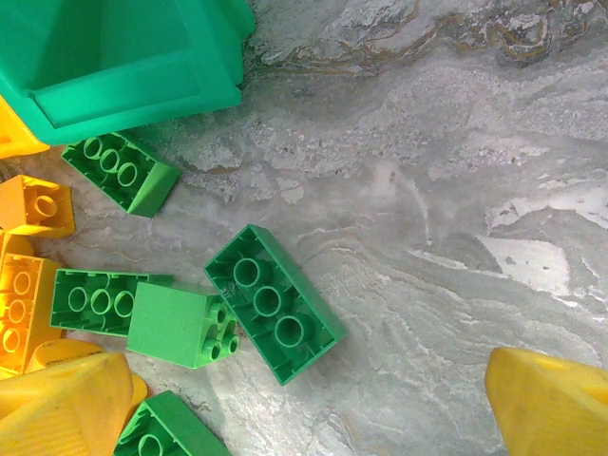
Can you confirm whether the gripper is to the right of the small green block at (182, 323)? Answer yes or no. -> Yes
Is the green lego at (119, 165) situated farther than 9.2 cm from the tips of the gripper's fingers, straight-line? Answer yes or no. -> Yes
Based on the image, should the gripper go left or right to retreat from the green brick at (93, 301)? -> right
If the green brick at (93, 301) were slid to the green lego at (119, 165), which way would it move in the image, down or up? -> up
